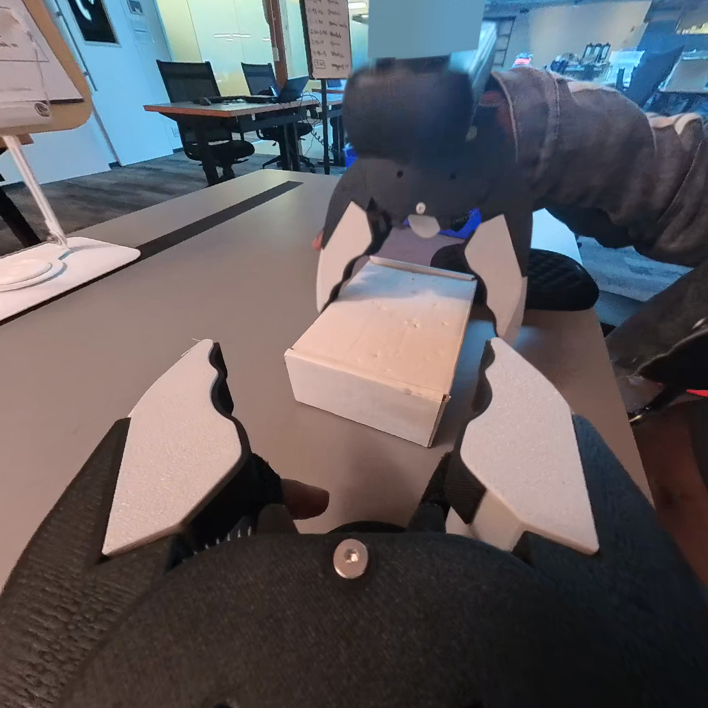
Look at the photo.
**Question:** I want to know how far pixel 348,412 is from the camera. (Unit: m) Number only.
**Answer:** 0.213

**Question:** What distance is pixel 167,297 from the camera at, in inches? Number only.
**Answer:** 13.5

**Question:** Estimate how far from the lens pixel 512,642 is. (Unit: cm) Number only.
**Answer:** 4.1

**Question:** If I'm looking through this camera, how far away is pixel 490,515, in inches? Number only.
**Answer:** 2.5

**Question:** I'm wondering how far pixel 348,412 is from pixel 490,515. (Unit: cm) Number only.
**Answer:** 15.3

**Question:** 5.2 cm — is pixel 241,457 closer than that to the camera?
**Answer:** No

